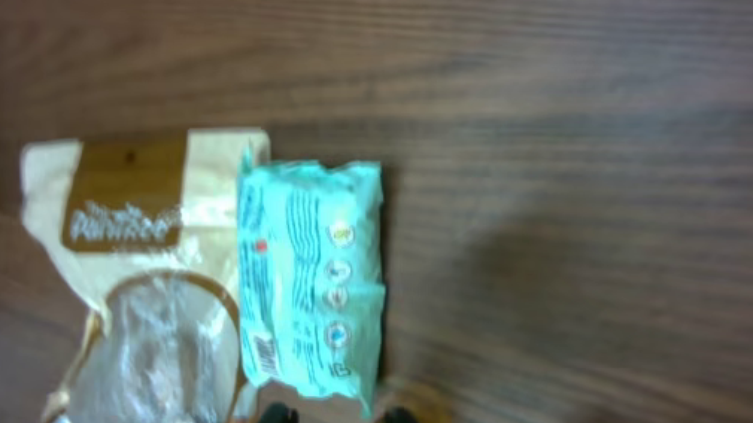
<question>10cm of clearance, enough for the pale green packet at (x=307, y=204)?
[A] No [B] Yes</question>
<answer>B</answer>
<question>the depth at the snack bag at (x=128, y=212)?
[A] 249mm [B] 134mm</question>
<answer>A</answer>
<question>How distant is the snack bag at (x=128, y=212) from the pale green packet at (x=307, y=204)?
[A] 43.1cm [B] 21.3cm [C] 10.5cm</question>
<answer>C</answer>
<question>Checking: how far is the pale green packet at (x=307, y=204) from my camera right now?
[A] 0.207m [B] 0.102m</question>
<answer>A</answer>
